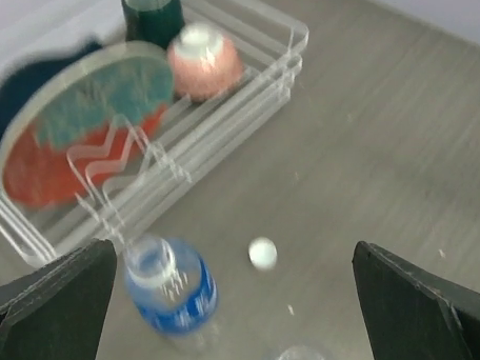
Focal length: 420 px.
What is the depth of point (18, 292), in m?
0.095
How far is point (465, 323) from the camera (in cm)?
7.9
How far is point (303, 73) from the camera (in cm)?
62.6
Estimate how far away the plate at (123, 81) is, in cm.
41.2
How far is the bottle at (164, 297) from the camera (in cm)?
30.6
